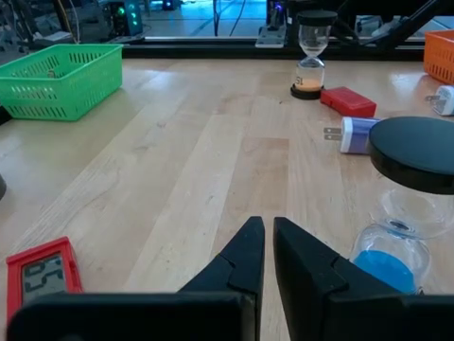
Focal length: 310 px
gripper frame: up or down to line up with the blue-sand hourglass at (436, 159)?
up
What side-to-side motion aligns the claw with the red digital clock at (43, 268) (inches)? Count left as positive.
5.0
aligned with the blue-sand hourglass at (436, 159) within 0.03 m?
nope
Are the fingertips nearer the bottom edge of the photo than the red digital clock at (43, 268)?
nope
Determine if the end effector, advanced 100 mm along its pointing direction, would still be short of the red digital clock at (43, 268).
nope
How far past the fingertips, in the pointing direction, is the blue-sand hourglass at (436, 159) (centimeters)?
0.6
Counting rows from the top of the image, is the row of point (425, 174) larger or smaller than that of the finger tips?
smaller
